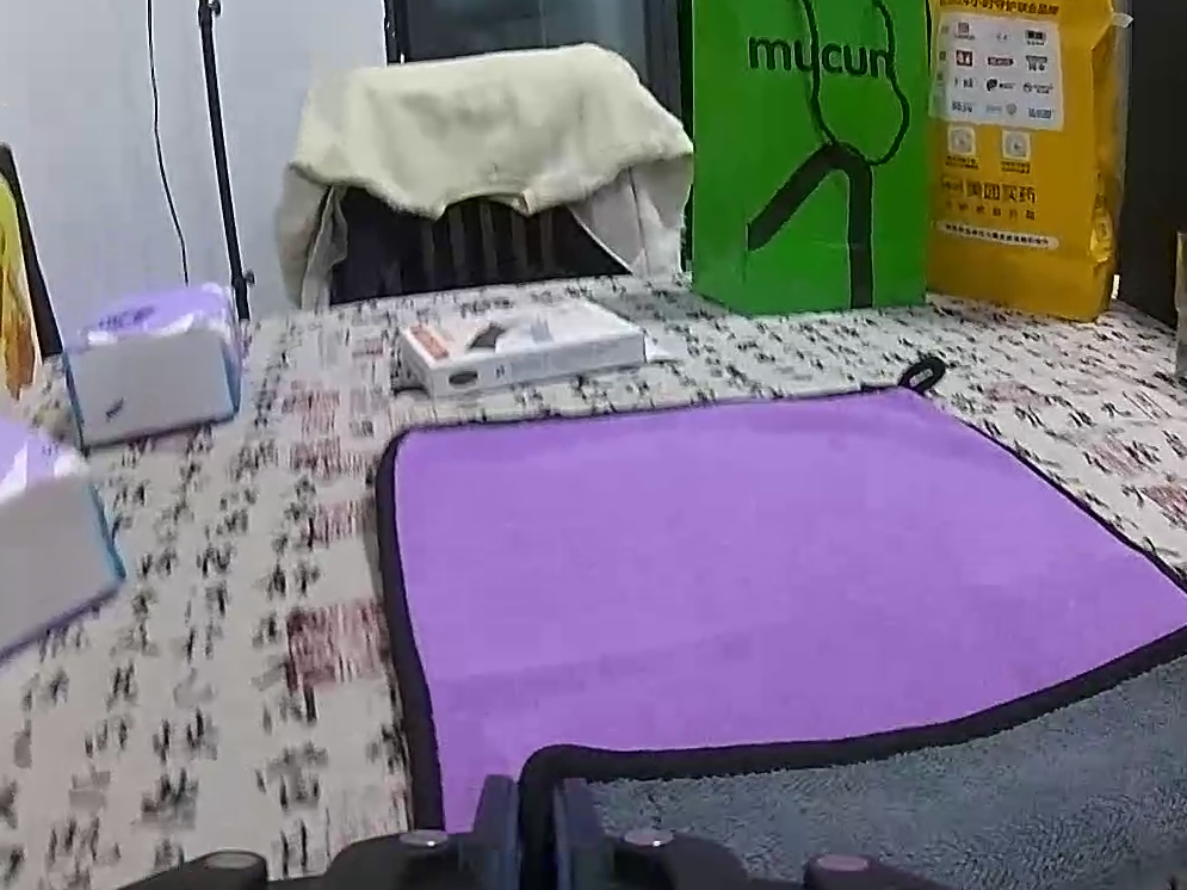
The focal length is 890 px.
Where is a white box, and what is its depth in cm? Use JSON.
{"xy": [465, 356], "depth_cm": 49.9}
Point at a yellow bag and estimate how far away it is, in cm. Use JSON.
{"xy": [1021, 130], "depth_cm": 57.4}
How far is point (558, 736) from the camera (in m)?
0.238
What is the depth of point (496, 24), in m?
1.828
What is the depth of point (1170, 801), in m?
0.180
